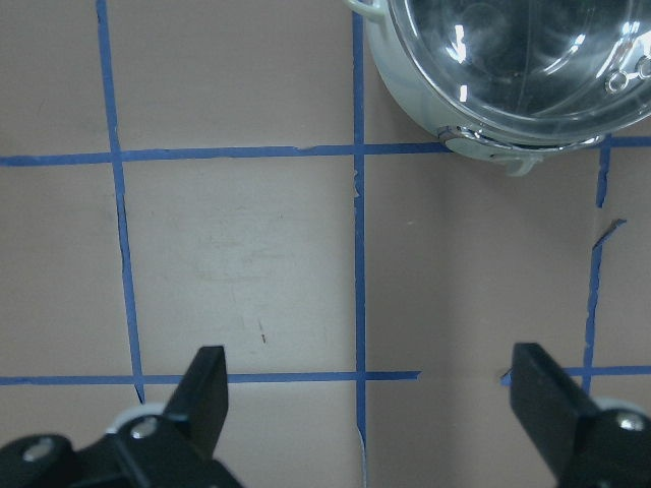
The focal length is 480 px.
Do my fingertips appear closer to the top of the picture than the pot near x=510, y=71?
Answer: no
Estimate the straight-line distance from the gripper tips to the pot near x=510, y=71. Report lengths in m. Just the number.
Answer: 0.339
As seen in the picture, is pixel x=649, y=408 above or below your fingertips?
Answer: below
